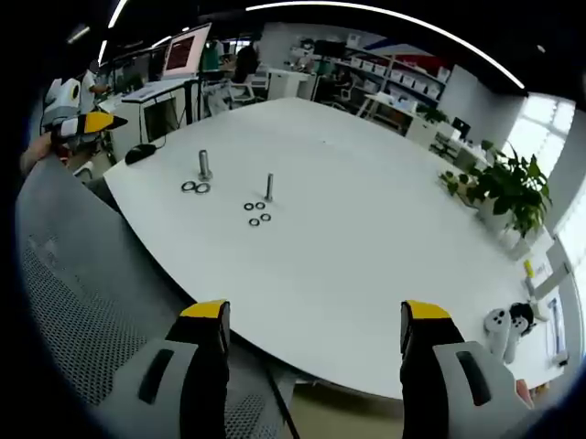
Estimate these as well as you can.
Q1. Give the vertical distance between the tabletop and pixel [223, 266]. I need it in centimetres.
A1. 0.0

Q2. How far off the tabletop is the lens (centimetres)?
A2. 25.9

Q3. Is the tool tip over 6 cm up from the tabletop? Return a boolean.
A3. true

